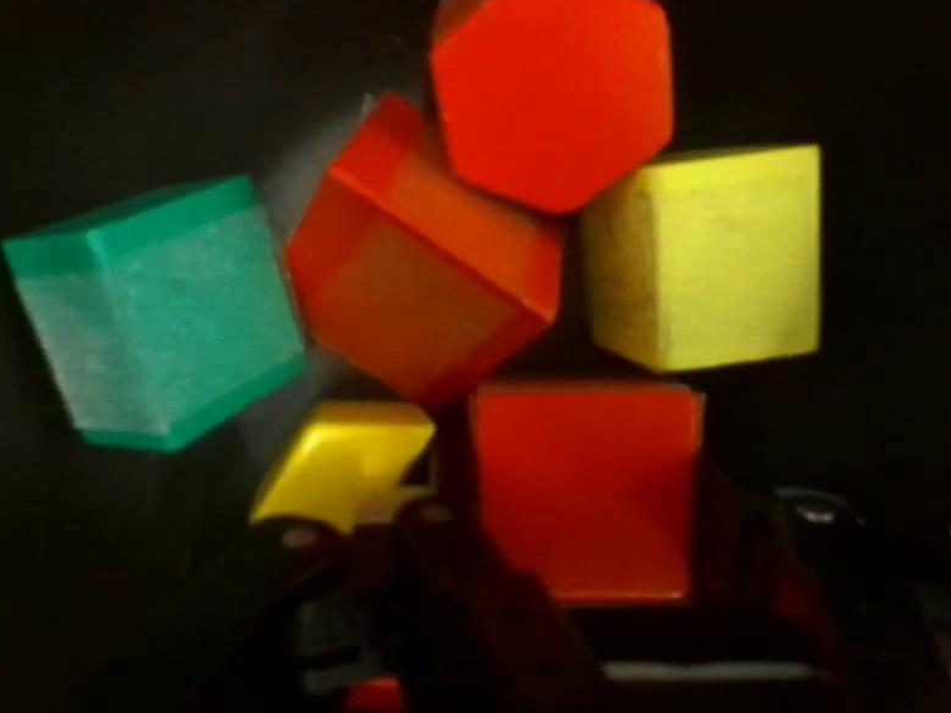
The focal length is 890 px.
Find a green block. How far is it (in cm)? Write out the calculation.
Location: (176, 322)
Edge pixels: (47, 360), (283, 281)
Apparent span = √((283 − 47)² + (360 − 281)²) = 249 px
Real span ≈ 3.8 cm
Depth = focal length × real span ÷ apparent span = 890 × 3.8 ÷ 249 = 13.6 cm
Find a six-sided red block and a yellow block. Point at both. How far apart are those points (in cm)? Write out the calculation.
Six-sided red block: at (553, 91), depth ≈ 12.6 cm
Yellow block: at (729, 261), depth ≈ 13.4 cm
Difference across the image ≈ 3.6 cm
Depth difference = 13.4 − 12.6 = 0.8 cm
Straight-line distance = √(difference across the image² + depth difference²) = √(3.6² + 0.8²) = 3.7 cm
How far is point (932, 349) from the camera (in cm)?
14.3
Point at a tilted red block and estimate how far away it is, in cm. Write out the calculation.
Location: (419, 254)
Edge pixels: (318, 183), (516, 352)
Apparent span = √((516 − 318)² + (352 − 183)²) = 260 px
Real span ≈ 4.0 cm
Depth = focal length × real span ÷ apparent span = 890 × 4.0 ÷ 260 = 13.7 cm
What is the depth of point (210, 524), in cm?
16.2
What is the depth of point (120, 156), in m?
0.143
